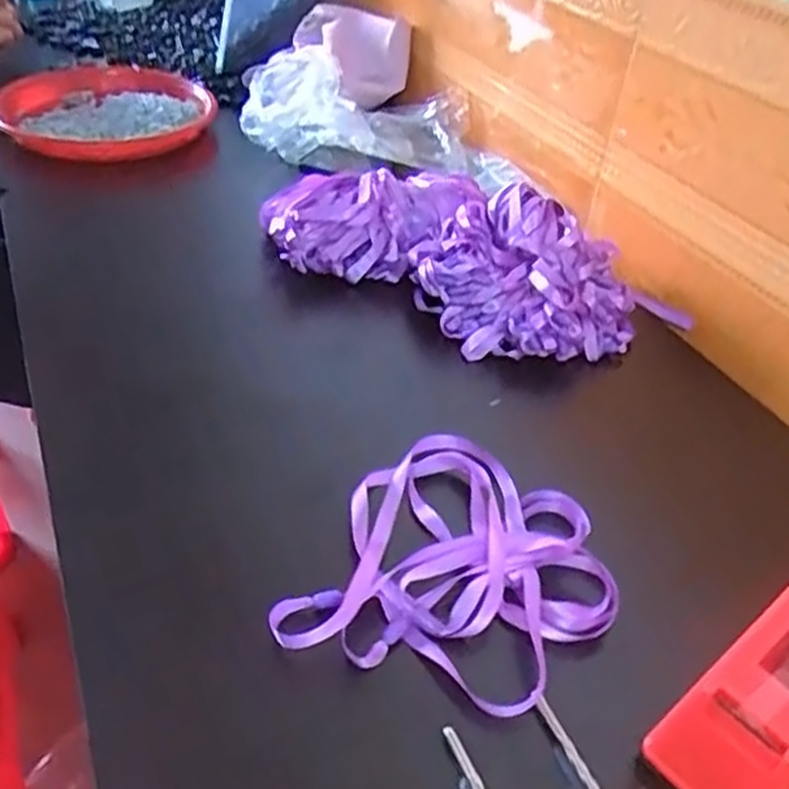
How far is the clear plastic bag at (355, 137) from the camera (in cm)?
87.9
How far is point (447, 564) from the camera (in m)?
0.44
